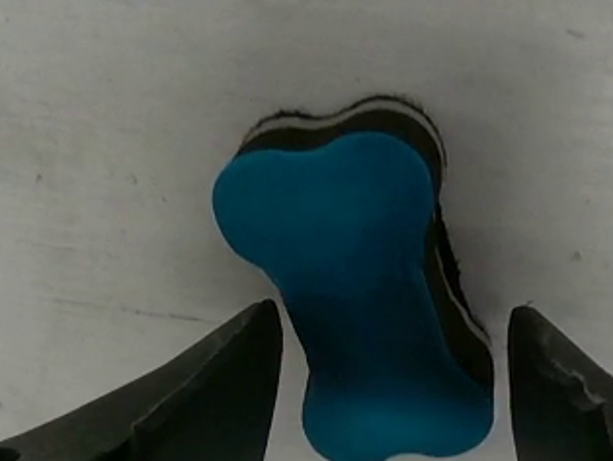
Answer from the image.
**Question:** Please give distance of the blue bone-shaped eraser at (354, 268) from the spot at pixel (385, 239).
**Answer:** 0.8 cm.

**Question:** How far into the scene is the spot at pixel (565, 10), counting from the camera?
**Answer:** 12.6 cm.

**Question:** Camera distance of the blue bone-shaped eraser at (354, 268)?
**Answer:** 13.4 cm.

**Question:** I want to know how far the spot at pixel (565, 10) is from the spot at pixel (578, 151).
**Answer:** 2.7 cm.

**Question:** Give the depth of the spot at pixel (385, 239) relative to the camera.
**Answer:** 13.0 cm.

